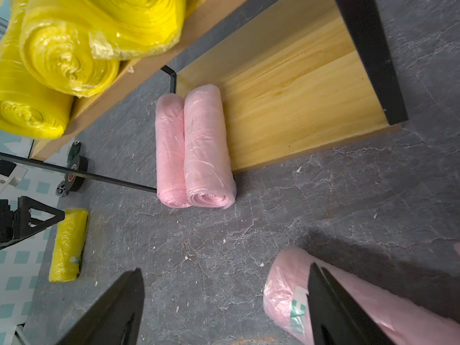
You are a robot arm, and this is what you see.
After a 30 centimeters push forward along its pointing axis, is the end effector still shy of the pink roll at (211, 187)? no
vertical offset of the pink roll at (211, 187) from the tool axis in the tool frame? down by 4.7 centimeters
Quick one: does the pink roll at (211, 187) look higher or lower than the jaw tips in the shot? higher
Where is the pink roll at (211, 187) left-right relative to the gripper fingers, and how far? left by 1.2 centimeters
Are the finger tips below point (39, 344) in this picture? no
